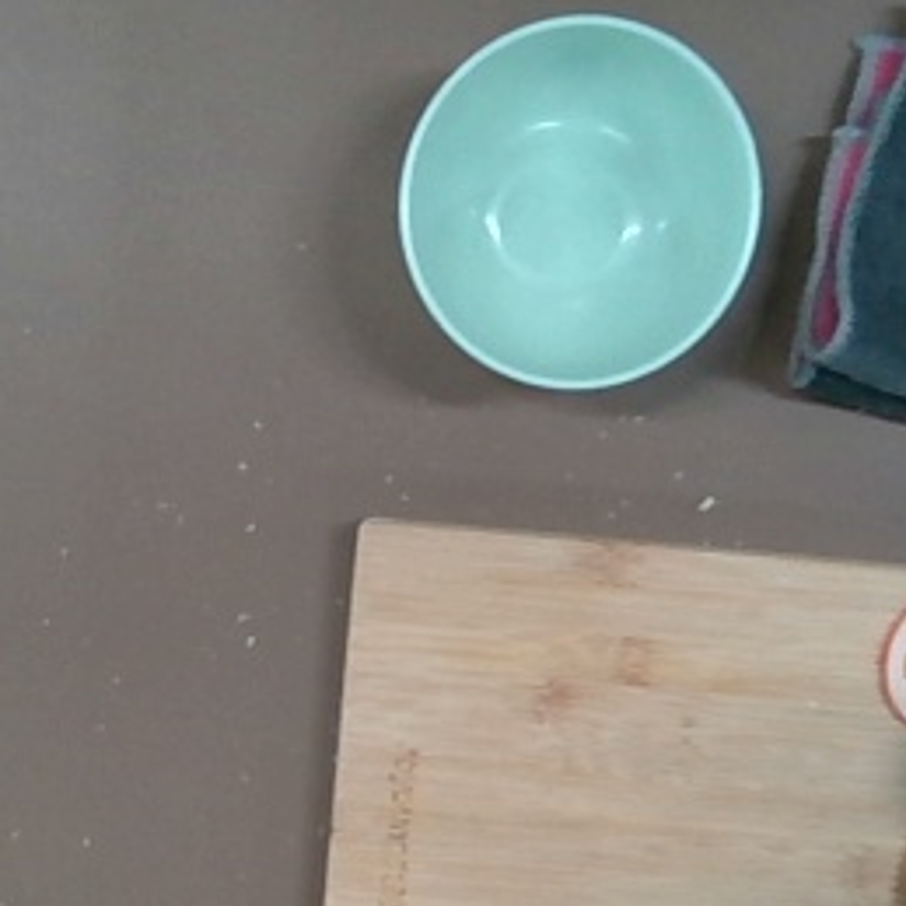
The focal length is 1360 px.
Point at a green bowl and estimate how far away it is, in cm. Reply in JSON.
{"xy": [582, 190], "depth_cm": 48.5}
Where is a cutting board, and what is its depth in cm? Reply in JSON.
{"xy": [634, 792], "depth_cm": 53.0}
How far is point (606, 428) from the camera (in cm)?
51.6
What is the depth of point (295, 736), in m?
0.544
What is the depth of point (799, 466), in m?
0.517
